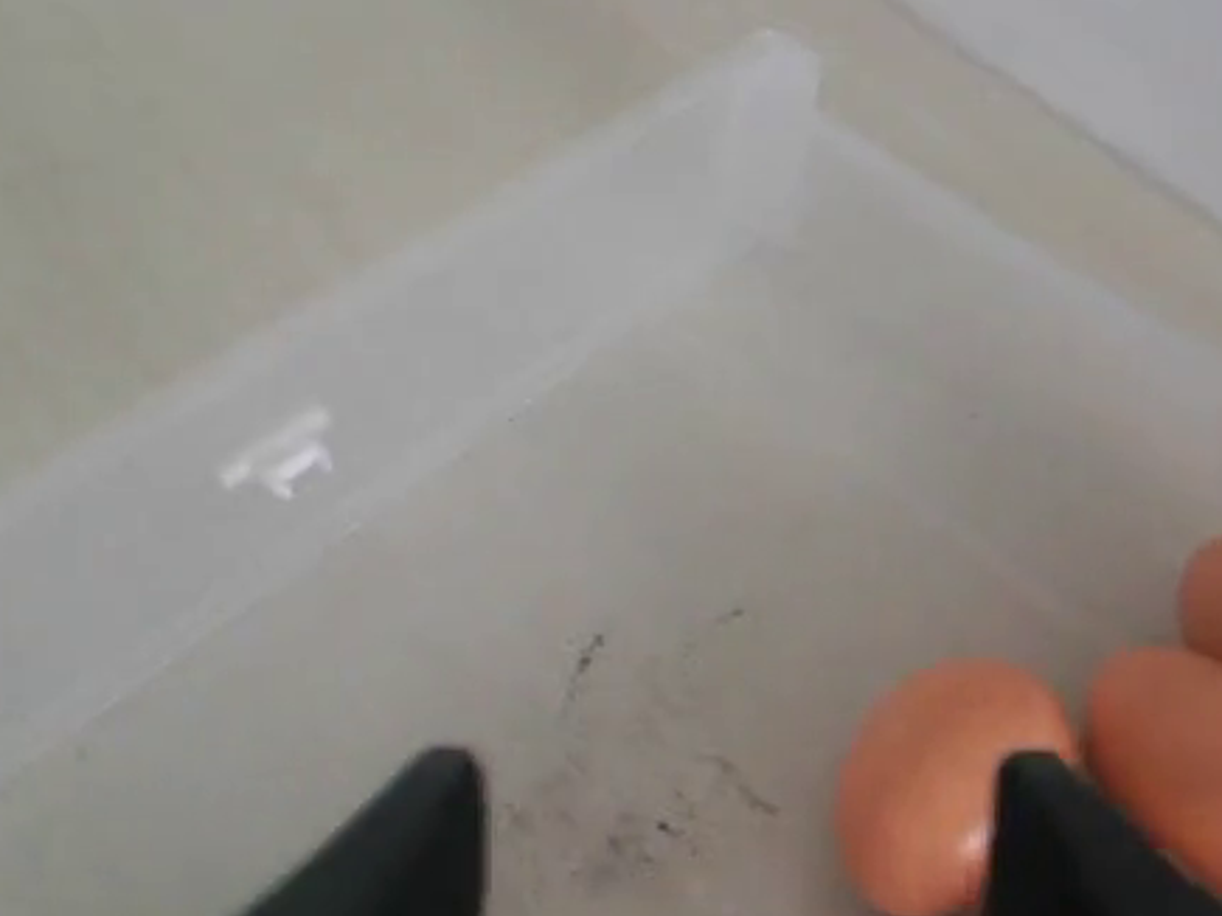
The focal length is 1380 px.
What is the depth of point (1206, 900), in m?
0.090
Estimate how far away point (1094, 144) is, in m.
0.488
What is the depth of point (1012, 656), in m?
0.345
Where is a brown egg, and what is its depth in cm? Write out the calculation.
Pixel: (920, 774)
Opposite edges: (862, 894), (1018, 670)
Apparent span = √((1018 - 862)² + (894 - 670)²) = 273 px
Physical span ≈ 5.8 cm
Distance = focal length × physical span / apparent span = 1380 × 5.8 / 273 = 29.3 cm
